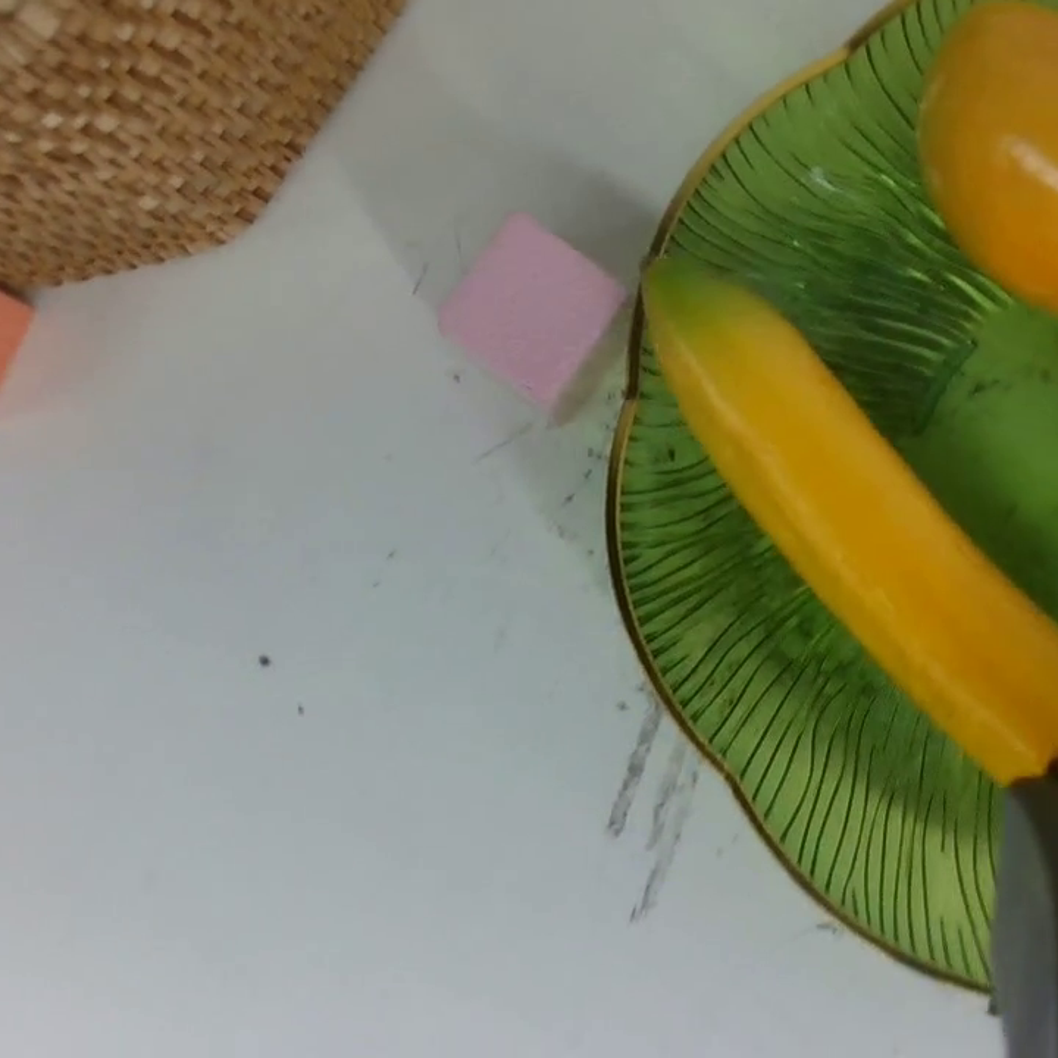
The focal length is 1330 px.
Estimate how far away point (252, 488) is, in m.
0.35
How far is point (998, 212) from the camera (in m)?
0.28
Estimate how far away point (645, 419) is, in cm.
30.7
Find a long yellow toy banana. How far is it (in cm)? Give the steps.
Position in the image: (963, 641)
Opposite edges: (857, 638), (963, 533)
Size in pixels = sqrt((963 - 857)^2 + (638 - 533)^2) = 149 px
True size: about 3.1 cm
Distance from the camera = focal length * true size / size in pixels = 1330 * 3.1 / 149 = 27.7 cm
